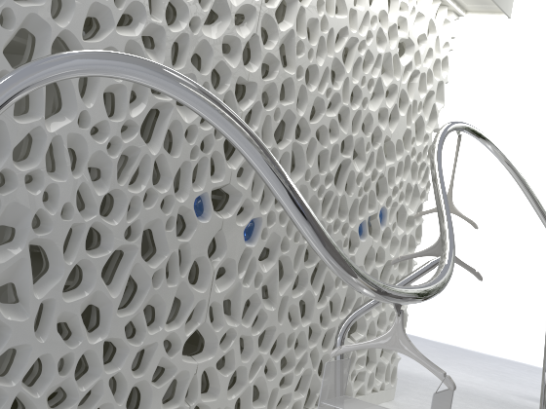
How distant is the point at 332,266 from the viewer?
2348 mm

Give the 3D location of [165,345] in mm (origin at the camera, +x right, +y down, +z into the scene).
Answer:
(-535, 699, 4294)

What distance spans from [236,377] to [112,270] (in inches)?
59.1

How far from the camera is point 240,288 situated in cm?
468

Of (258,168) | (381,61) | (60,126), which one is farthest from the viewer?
(381,61)

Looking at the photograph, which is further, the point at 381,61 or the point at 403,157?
the point at 403,157

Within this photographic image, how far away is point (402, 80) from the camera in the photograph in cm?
629

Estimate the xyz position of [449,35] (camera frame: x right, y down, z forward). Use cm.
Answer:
(139, -134, 693)

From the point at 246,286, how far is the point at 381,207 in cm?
187

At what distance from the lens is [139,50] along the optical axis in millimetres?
3628

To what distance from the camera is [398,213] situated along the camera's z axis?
668 cm

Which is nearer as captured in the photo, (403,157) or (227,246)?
(227,246)

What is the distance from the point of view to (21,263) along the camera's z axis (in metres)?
3.22

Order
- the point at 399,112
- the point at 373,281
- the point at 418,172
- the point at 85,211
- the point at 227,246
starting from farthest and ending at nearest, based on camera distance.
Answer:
the point at 418,172
the point at 399,112
the point at 227,246
the point at 85,211
the point at 373,281

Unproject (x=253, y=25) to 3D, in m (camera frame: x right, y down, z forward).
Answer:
(-0.10, -0.91, 4.38)

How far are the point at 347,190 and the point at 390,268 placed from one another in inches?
41.8

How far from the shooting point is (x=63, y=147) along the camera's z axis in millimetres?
3304

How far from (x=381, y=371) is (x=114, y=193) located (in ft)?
12.2

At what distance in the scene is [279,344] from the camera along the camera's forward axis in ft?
17.2

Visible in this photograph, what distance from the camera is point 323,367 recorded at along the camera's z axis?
5.89 m

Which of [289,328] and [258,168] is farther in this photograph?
[289,328]

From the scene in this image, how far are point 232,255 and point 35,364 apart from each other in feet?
4.41

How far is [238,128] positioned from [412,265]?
5.14 meters
